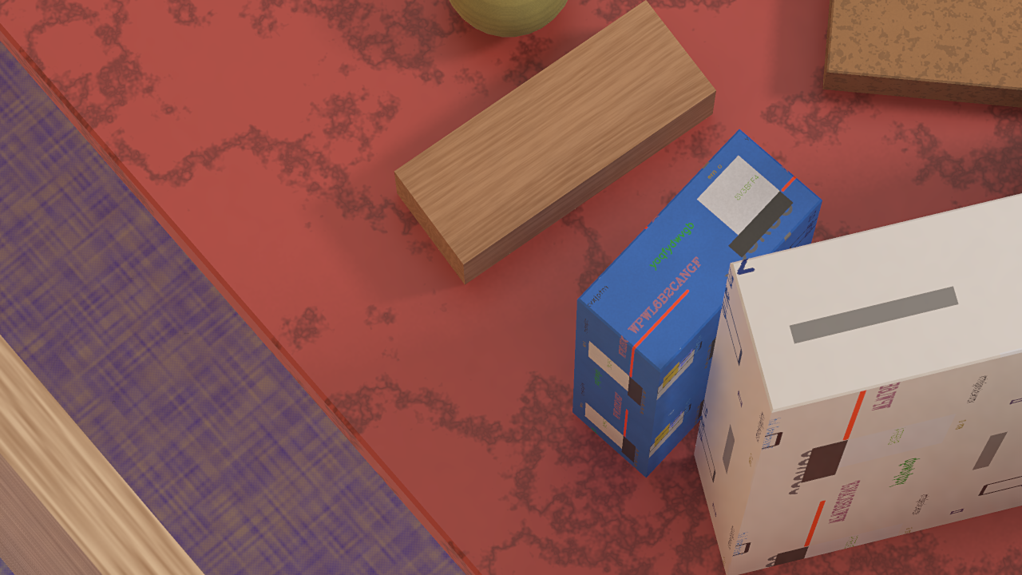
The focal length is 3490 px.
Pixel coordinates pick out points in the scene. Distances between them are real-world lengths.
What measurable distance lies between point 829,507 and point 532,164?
0.209 metres

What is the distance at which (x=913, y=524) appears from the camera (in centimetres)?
143.0

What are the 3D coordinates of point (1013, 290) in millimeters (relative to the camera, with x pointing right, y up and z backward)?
(170, -1, -1178)

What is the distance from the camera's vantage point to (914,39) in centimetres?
148.2

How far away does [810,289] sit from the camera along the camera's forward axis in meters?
1.179

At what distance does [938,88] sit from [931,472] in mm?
217

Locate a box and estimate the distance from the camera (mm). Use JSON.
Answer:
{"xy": [679, 299], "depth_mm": 1292}

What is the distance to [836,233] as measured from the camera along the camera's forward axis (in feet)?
4.867

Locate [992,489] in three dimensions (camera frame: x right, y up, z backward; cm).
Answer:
(19.3, -8.1, -139.9)

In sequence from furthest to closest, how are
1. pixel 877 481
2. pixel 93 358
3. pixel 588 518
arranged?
pixel 93 358 > pixel 588 518 > pixel 877 481

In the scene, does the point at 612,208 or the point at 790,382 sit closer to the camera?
the point at 790,382

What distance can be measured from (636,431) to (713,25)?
209 millimetres

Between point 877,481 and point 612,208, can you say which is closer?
point 877,481

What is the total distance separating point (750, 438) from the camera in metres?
1.245

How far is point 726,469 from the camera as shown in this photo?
1.345 m

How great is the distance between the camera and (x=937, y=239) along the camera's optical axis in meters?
1.183

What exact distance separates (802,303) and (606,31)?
325 millimetres

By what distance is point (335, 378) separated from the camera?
1468 mm
